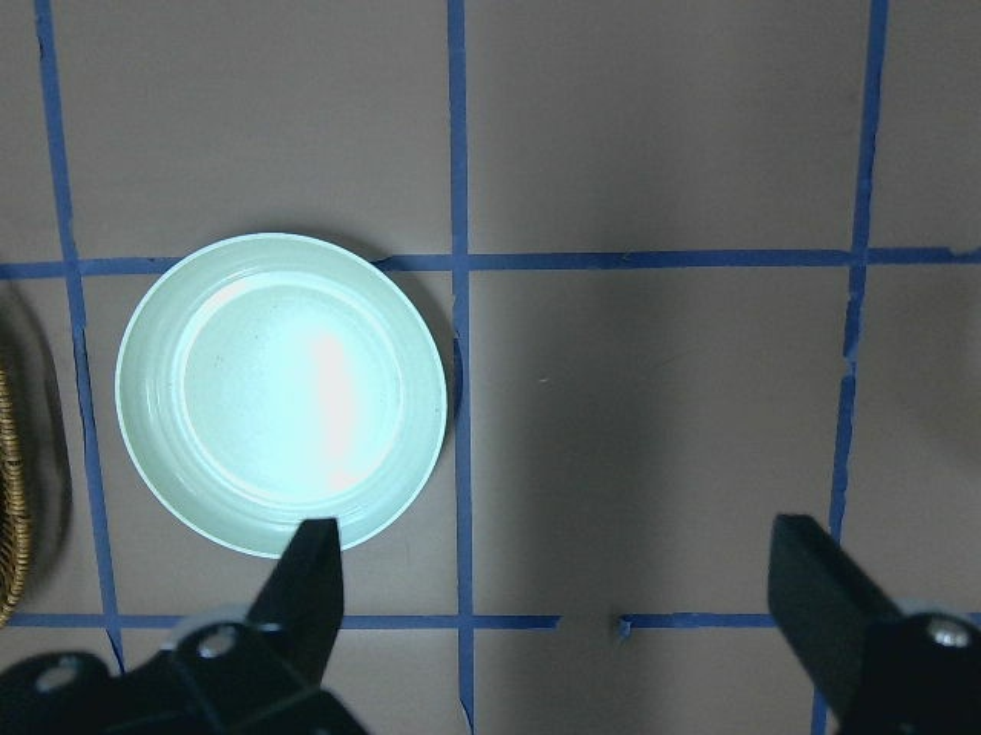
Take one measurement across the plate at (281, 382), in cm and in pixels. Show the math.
True size ≈ 19.5 cm
Edge pixels: (118, 414), (442, 372)
Size in the image = √((442 − 118)² + (414 − 372)²) = 327 px
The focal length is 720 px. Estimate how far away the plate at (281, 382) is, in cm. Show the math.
Distance from the camera = focal length × true size ÷ size in the image = 720 × 19.5 ÷ 327 = 42.9 cm
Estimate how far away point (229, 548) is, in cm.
46.8
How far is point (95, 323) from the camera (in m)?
0.441
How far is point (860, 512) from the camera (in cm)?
45.6
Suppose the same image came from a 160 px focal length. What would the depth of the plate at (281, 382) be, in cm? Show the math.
Distance from the camera = focal length × true size ÷ size in the image = 160 × 19.5 ÷ 327 = 9.5 cm
